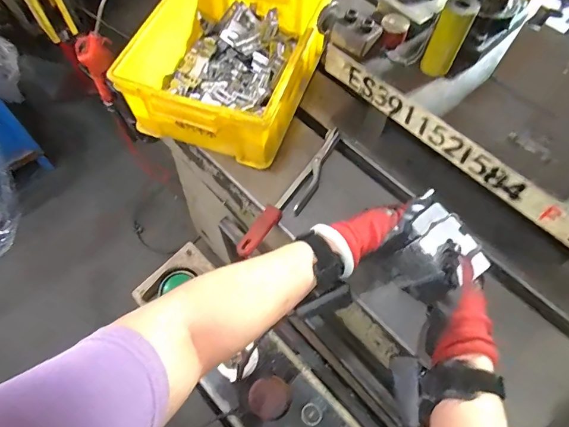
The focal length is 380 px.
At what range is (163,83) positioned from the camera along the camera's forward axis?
694 millimetres

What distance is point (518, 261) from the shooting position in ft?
1.885

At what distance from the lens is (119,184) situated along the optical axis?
5.980ft

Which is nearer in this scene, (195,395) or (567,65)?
(567,65)

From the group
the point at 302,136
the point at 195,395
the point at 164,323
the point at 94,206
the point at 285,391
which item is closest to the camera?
the point at 164,323

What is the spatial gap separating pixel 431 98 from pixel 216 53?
399 mm

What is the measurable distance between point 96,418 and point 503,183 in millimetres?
518

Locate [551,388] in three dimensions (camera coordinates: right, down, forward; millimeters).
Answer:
(343, 226, 506)

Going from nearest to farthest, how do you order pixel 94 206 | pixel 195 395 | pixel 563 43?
pixel 563 43, pixel 195 395, pixel 94 206

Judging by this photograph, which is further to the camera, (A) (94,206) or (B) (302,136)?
(A) (94,206)

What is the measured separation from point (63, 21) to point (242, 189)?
0.470 metres

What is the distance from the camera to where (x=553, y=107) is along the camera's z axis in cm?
51.6

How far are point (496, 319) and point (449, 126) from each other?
28.6 cm

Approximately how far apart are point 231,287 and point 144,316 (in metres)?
0.079

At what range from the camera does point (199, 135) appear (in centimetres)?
64.5

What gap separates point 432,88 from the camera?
1.834 ft

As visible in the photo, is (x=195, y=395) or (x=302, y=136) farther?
(x=195, y=395)

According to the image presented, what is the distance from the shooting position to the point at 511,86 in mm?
529

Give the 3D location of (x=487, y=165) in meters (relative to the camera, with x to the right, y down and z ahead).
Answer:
(0.263, -0.061, 0.516)

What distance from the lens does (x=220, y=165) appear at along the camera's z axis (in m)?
0.653

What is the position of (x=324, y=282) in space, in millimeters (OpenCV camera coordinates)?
(44, 79, 437)

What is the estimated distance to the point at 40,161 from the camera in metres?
1.757

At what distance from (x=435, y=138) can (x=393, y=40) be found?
162mm
